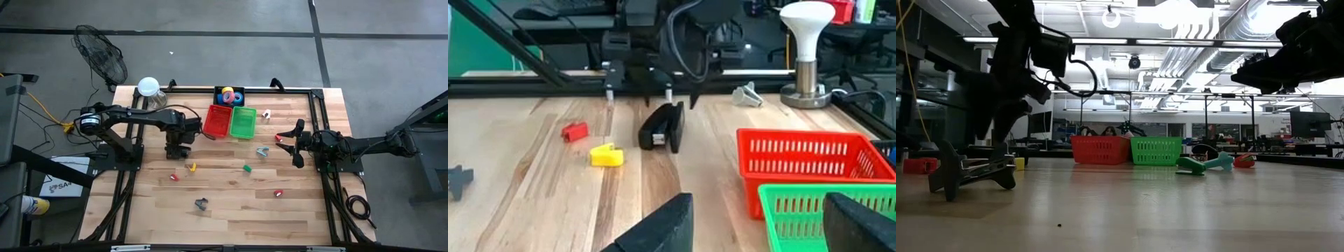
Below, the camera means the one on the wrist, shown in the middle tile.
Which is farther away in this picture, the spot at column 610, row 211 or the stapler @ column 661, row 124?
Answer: Given the spot at column 610, row 211 and the stapler @ column 661, row 124, the farther one from the lens is the stapler @ column 661, row 124.
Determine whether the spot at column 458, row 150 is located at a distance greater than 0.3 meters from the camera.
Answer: yes
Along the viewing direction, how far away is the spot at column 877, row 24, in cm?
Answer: Seen from the camera, the spot at column 877, row 24 lies at a depth of 198.2 centimeters.
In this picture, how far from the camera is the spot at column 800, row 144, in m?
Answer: The spot at column 800, row 144 is at a depth of 0.437 meters.
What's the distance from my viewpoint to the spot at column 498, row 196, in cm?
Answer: In this image, the depth of the spot at column 498, row 196 is roughly 43.1 centimeters.
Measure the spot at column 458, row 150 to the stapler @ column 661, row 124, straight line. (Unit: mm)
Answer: The actual distance between the spot at column 458, row 150 and the stapler @ column 661, row 124 is close to 266 millimeters.
